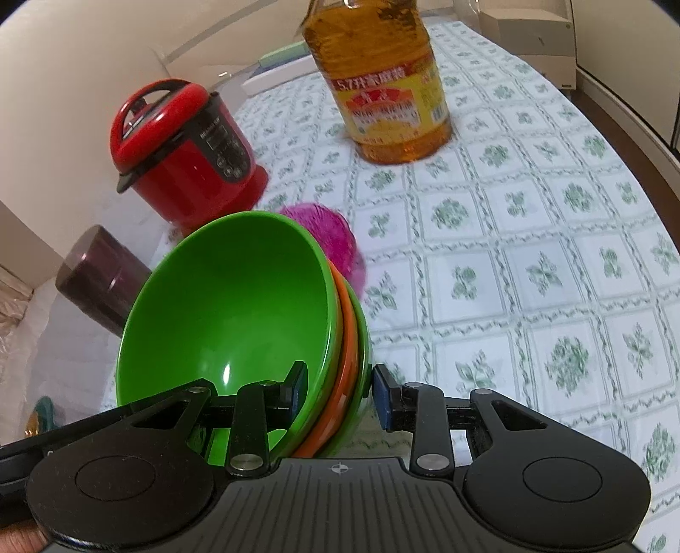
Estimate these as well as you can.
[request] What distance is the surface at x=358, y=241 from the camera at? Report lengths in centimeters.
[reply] It's about 38.7 cm away.
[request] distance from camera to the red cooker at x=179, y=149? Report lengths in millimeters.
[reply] Maybe 388 mm.
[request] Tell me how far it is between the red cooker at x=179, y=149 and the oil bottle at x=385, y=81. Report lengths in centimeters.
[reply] Estimated: 30.4 cm.
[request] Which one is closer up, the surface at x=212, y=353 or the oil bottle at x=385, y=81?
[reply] The surface at x=212, y=353, by the look of it.
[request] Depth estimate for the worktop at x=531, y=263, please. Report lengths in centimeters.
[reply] Somewhere near 28.5 cm.
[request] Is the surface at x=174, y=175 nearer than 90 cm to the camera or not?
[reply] Yep
